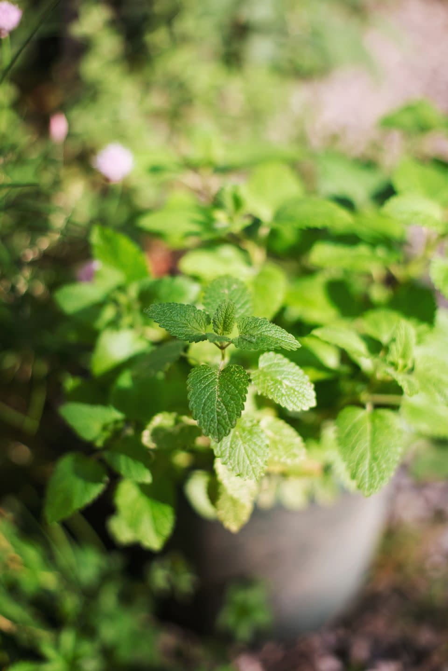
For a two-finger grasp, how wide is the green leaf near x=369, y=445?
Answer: 5.4 cm
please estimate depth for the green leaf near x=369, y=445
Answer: 45.0 cm
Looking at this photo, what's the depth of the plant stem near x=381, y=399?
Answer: 50.6 cm
